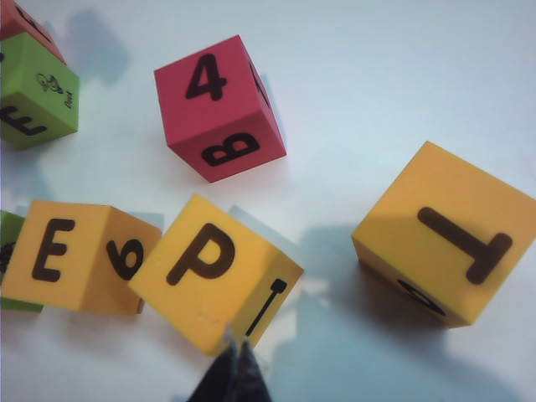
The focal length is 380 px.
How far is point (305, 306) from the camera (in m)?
0.194
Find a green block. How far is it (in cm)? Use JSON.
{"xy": [39, 85], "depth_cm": 25.2}
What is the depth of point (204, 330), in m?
0.152
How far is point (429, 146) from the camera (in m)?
0.153
